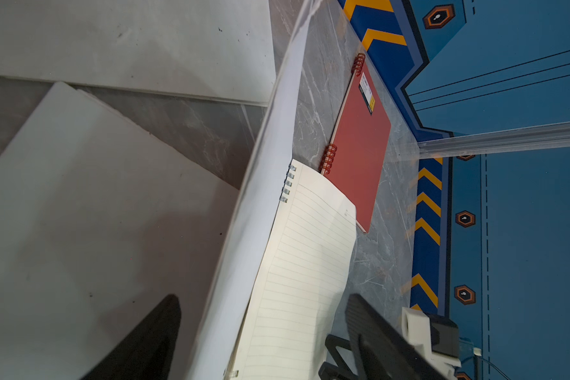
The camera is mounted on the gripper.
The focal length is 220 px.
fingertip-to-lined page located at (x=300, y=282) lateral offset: 46 mm right
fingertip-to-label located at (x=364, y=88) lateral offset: 194 mm right
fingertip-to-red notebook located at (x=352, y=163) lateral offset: 152 mm right
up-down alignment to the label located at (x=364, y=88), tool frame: 54 mm up
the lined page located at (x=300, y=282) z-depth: 275 mm
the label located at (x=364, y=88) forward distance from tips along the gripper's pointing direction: 388 mm
